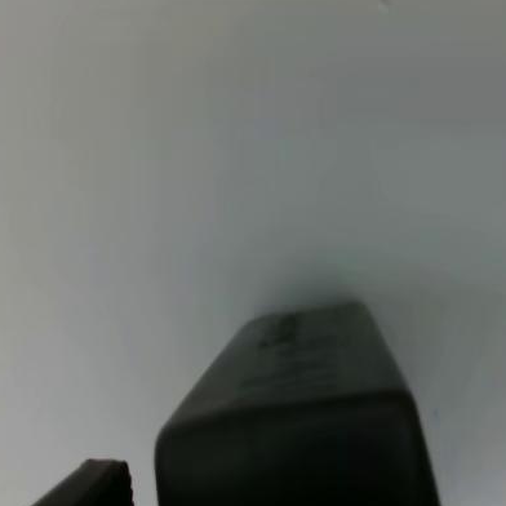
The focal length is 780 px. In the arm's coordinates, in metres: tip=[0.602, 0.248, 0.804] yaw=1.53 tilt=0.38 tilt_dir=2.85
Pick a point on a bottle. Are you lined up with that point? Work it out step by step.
Bottle: at (300, 453)
Where the gripper would land: (365, 479)
Error right in the picture ≈ -0.010 m
Error up in the picture ≈ 0.011 m
Picture right, in the arm's axes = (cos(yaw), sin(yaw)) = (cos(1.53), sin(1.53)) = (0.041, 0.999)
Picture up, in the arm's axes = (-sin(yaw), cos(yaw)) = (-0.999, 0.041)
Move = error right × picture right + error up × picture up = -0.010 × (0.041, 0.999) + 0.011 × (-0.999, 0.041) = (-0.011, -0.010) m
Goal = tip + move = (0.602, 0.248) + (-0.011, -0.010) = (0.591, 0.238) m
Length of the move = √((-0.011)² + (-0.010)²) = 0.015 m
Lined up (within 0.02 m)? 0.015 < 0.02, so yes
